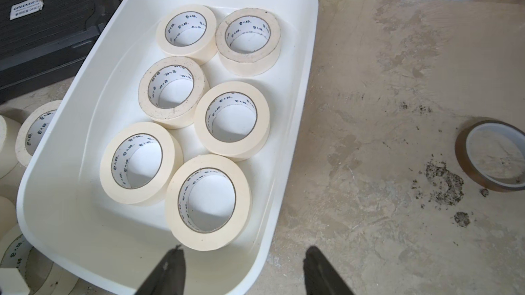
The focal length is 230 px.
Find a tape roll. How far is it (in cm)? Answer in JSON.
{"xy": [175, 68], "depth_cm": 40.4}
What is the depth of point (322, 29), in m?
0.435
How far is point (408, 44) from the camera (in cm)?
40.2
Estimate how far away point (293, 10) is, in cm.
40.0
